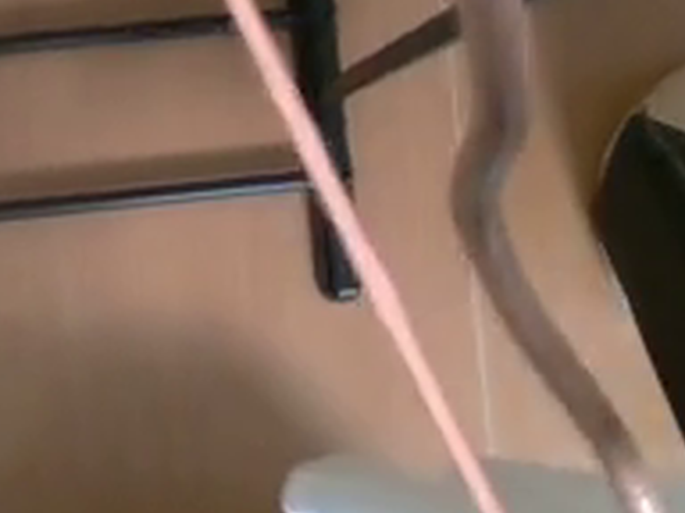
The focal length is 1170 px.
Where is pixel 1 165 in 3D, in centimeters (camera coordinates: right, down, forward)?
(-33.4, -9.0, 111.4)

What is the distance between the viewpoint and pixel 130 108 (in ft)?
3.747

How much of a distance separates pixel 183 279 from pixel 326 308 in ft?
0.474

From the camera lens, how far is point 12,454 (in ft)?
3.667

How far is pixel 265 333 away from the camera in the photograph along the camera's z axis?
1.173 meters

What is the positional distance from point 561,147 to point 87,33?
48.8 cm

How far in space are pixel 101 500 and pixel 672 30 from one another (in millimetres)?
743

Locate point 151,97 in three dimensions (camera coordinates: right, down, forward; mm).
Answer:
(-189, -159, 1147)

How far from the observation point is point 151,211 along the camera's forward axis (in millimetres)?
1147

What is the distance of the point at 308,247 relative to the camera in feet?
3.877

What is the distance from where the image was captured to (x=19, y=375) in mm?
1119

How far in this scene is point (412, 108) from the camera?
120.4 centimetres

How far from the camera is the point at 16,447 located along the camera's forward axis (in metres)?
1.119

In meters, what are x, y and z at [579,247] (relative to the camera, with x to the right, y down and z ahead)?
(0.229, -0.011, 1.241)

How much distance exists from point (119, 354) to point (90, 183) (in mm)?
172

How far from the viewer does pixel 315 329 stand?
118.4cm
